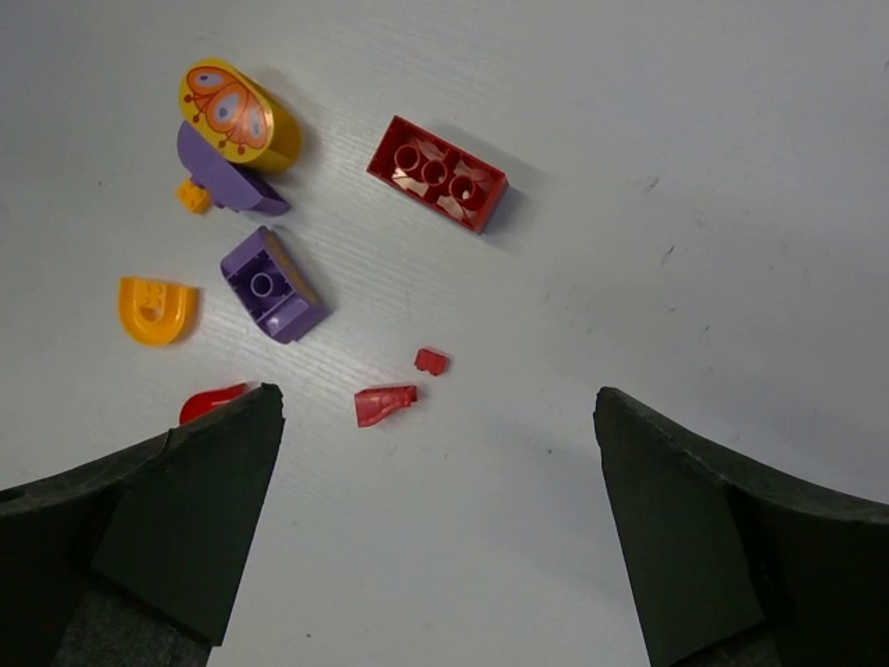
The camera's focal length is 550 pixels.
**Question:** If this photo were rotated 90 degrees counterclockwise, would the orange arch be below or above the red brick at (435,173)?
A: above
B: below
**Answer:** B

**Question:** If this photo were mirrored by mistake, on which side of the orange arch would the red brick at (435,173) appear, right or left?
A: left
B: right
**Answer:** A

